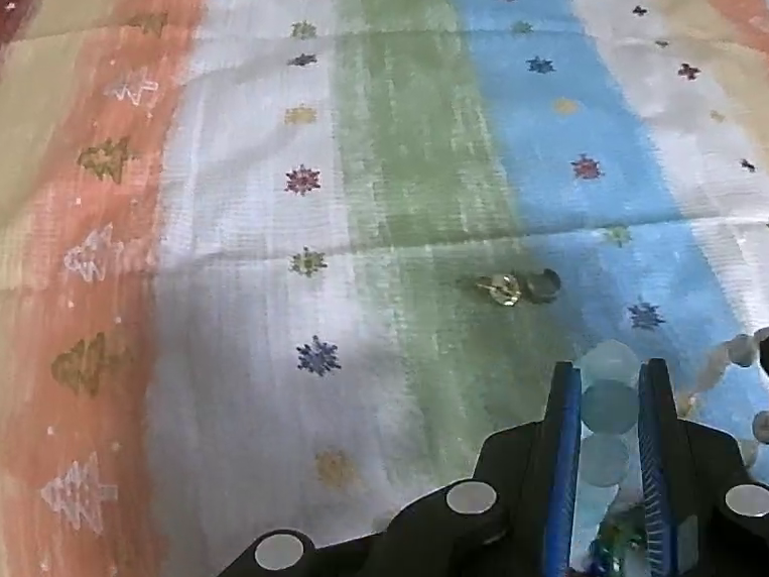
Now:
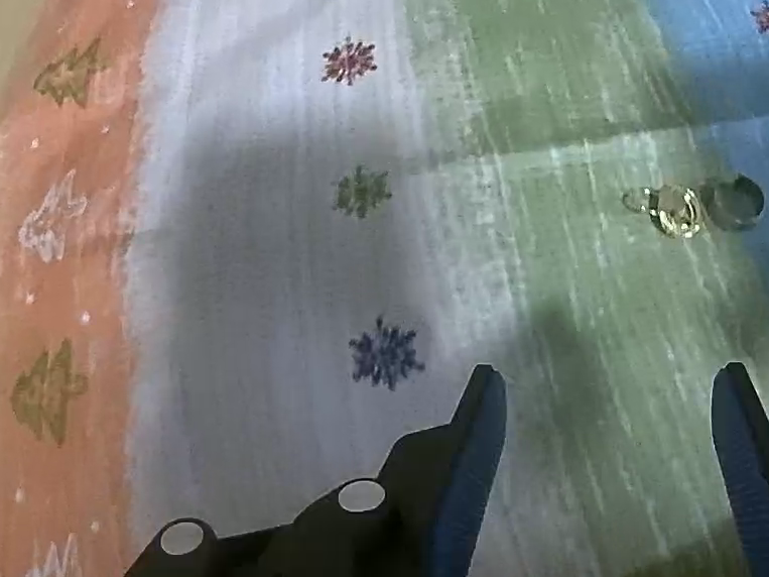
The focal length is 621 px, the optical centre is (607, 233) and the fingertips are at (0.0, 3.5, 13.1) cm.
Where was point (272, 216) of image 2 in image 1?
[251, 271]
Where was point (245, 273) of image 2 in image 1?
[234, 303]
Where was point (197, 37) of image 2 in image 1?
[199, 150]
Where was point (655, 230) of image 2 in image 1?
[487, 299]
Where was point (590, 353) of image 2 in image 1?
[442, 369]
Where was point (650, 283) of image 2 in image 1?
[483, 332]
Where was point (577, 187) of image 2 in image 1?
[440, 270]
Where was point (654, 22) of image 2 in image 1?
[502, 169]
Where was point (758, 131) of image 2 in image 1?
[563, 241]
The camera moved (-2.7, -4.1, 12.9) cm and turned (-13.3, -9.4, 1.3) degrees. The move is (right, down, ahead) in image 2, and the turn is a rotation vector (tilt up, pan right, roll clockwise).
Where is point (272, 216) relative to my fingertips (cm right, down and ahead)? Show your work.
Same point in image 1: (251, 271)
Lens distortion: too large to triangulate
Depth: about 18.9 cm
Right of the camera: about -11.4 cm
Down from the camera: about -0.6 cm
From the fingertips = (right, down, depth) - fingertips = (-11.4, -0.6, 18.9) - (0.0, 3.5, 13.1) = (-11.4, -4.1, 5.8) cm
Is that point where the fingertips would close? no
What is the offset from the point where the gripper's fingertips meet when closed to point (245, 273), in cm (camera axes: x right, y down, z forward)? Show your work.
Same point in image 1: (234, 303)
Lens distortion: too large to triangulate
Depth: about 17.8 cm
Right of the camera: about -11.8 cm
Down from the camera: about 1.3 cm
From the fingertips = (right, down, depth) - fingertips = (-11.8, 1.3, 17.8) - (0.0, 3.5, 13.1) = (-11.8, -2.2, 4.7) cm
Is that point where the fingertips would close? no
